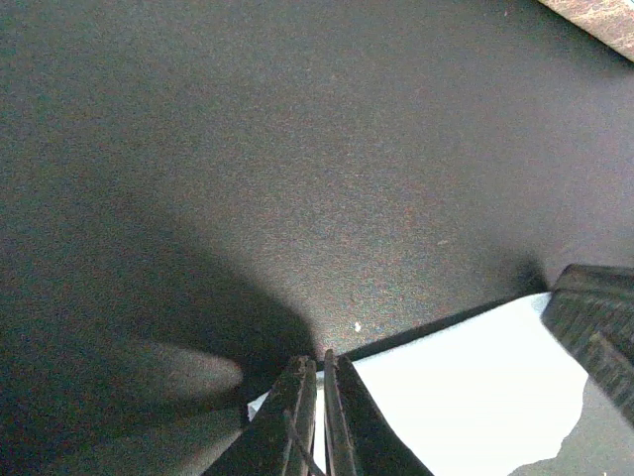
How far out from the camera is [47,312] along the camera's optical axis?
0.235 ft

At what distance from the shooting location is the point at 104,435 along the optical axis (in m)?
0.08

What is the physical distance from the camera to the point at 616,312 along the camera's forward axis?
113mm

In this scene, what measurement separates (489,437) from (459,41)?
0.13m

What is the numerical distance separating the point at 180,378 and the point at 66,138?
5.3 cm

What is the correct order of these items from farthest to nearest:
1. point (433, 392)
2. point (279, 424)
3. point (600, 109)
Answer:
point (600, 109) → point (433, 392) → point (279, 424)

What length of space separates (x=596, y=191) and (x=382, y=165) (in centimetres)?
10.6

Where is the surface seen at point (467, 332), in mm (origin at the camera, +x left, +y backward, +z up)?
(-49, -127, -30)

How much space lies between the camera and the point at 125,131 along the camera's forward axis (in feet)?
0.24

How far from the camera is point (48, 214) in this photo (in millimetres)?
70

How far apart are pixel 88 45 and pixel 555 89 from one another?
140 mm

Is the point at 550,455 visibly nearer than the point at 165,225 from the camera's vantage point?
No

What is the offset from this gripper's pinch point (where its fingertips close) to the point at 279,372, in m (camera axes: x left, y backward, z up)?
(0.010, -0.001, 0.001)

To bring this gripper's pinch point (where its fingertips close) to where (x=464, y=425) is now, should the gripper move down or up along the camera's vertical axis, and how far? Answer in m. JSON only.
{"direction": "down", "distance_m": 0.030}

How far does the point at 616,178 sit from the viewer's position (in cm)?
15.9

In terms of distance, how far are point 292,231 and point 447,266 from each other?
0.05m

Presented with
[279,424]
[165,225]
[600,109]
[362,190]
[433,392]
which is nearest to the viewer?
[279,424]

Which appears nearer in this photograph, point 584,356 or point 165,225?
point 165,225

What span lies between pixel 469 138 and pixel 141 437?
0.381 ft

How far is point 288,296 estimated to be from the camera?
0.312ft

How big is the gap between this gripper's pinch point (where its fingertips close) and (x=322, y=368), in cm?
0.6

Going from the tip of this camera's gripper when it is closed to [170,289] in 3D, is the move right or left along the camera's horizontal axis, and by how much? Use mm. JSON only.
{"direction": "left", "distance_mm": 32}

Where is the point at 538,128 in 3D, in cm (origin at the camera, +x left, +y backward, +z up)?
(-7.5, -13.2, 3.8)

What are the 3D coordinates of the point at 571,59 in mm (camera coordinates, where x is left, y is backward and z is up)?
(-89, -136, 64)

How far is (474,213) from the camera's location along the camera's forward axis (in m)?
0.12

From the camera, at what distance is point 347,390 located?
0.235 feet

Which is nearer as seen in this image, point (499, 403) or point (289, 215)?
point (289, 215)
